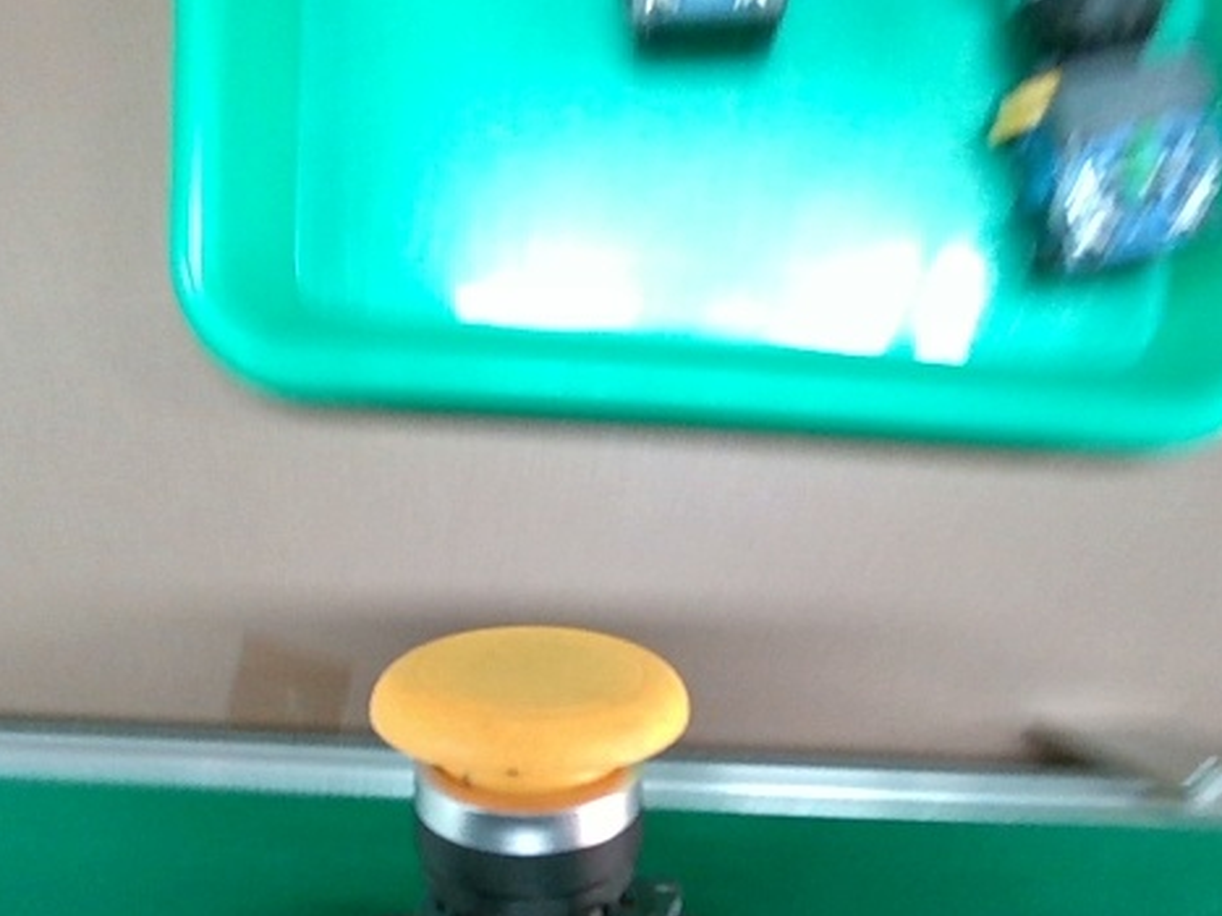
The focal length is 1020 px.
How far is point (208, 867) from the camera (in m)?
0.19
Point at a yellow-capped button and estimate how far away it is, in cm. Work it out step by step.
Position in the image: (524, 710)
Edge pixels: (370, 711), (686, 711)
Size in pixels = 686 − 370 = 316 px
Physical size ≈ 3.9 cm
Depth = focal length × physical size ÷ size in pixels = 1020 × 3.9 ÷ 316 = 12.6 cm
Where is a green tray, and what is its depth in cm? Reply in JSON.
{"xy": [448, 202], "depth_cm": 24.3}
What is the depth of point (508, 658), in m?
0.14
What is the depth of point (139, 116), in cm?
24.2
